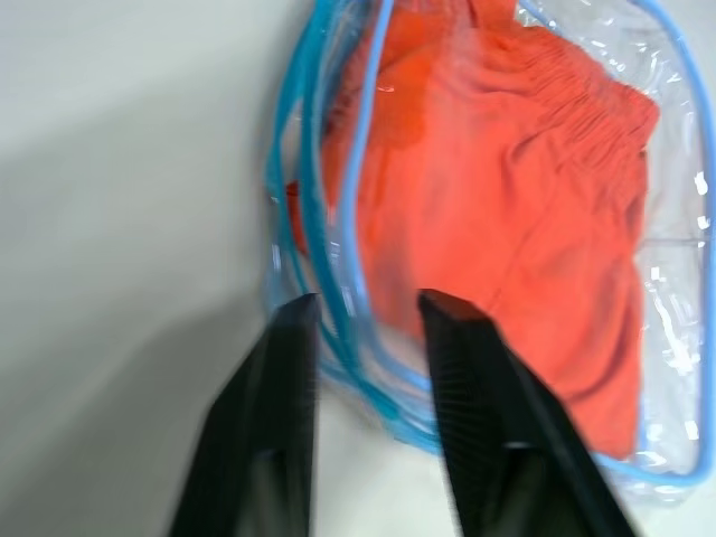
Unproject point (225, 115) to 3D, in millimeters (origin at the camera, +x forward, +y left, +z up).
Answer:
(142, 40, 49)

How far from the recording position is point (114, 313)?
11.0 cm

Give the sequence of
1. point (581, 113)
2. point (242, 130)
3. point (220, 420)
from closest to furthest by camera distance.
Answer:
point (220, 420)
point (242, 130)
point (581, 113)

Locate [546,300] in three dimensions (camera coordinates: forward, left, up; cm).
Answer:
(16.0, -7.2, -1.2)

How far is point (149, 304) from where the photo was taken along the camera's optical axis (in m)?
0.11

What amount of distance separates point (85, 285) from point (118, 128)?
0.155 feet

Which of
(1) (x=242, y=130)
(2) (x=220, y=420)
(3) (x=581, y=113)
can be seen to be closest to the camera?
(2) (x=220, y=420)

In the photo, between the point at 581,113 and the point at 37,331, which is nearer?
the point at 37,331

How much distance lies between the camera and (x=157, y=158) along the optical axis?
128 millimetres

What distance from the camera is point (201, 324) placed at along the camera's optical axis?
11.8cm

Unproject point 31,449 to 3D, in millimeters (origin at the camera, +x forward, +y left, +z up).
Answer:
(95, 70, -40)

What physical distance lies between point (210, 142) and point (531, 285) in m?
0.12

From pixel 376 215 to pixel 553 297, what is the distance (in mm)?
83

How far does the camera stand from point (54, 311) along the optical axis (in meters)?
0.10

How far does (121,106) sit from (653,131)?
0.782ft

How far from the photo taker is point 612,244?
0.595 feet

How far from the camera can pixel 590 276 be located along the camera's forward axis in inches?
6.81

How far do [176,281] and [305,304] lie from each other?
50 mm

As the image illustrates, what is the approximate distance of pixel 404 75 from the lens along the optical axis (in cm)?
13.9

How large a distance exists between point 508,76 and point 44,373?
7.38 inches

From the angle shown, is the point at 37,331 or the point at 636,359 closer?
the point at 37,331

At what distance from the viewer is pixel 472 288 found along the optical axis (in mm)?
141

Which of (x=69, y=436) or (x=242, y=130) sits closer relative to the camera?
(x=69, y=436)
